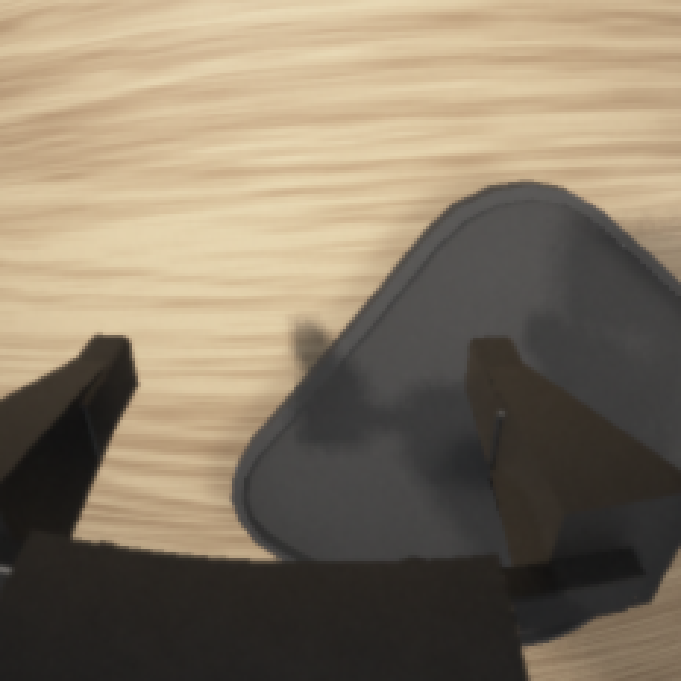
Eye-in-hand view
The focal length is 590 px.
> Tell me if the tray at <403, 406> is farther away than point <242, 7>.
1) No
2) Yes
2
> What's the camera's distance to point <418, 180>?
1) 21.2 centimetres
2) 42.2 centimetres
1
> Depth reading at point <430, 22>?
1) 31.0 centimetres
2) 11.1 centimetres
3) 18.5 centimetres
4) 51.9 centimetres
3
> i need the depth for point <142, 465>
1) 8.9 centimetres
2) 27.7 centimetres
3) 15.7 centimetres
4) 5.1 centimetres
2
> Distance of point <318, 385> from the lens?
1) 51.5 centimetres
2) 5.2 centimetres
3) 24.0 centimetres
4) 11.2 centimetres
3
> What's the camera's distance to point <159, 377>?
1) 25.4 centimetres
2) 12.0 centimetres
1
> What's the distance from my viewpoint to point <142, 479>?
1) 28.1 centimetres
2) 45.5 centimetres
1
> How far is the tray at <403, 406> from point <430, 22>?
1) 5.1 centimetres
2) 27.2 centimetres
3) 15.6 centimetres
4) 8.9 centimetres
3
